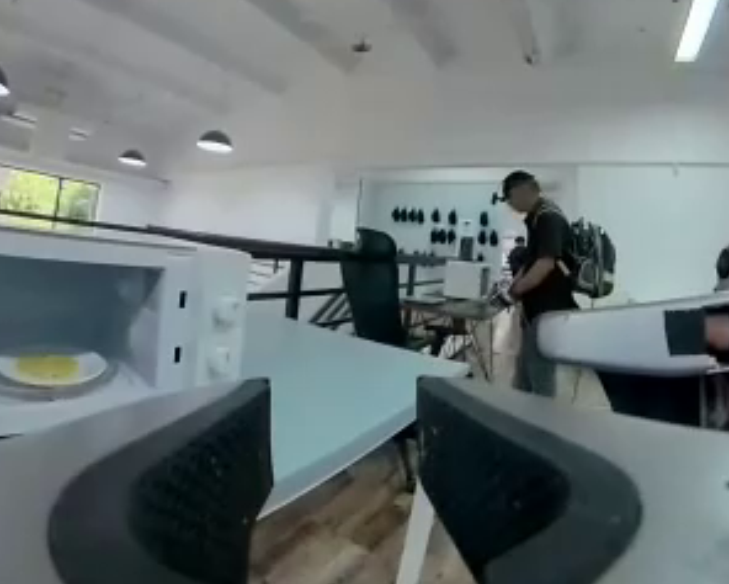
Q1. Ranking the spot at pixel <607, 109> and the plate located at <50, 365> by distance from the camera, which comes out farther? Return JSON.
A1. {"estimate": "spot at pixel <607, 109>"}

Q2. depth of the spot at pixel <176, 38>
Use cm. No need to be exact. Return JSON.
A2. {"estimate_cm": 346}

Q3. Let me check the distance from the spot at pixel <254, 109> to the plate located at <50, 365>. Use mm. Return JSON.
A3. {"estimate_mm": 6060}

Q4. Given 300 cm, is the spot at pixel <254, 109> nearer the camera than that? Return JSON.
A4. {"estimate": false}

